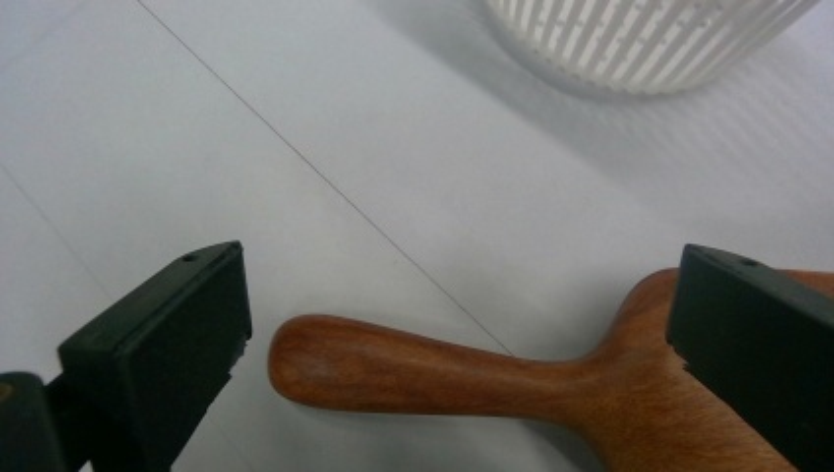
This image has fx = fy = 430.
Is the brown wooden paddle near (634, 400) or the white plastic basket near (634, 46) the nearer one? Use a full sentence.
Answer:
Of the white plastic basket near (634, 46) and the brown wooden paddle near (634, 400), the one nearer the lens is the brown wooden paddle.
